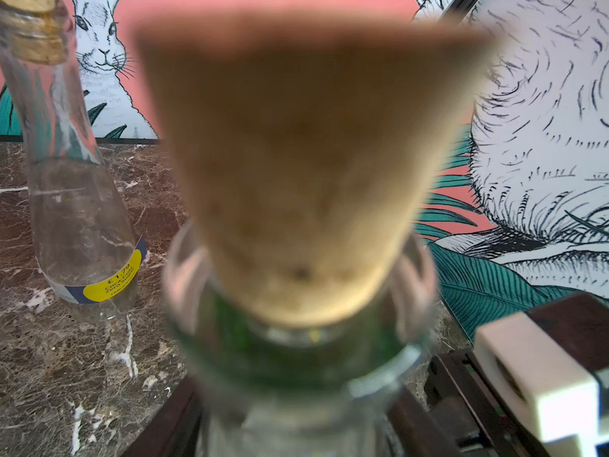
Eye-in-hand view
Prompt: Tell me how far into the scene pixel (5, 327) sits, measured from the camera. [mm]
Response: 265 millimeters

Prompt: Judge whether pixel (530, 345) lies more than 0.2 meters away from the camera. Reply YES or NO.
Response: NO

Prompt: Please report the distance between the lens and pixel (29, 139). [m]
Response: 0.12 meters

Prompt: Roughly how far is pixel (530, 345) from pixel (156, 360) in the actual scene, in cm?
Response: 36 centimeters

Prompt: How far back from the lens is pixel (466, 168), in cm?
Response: 63 centimeters

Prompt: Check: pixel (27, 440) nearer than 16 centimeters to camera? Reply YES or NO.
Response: NO

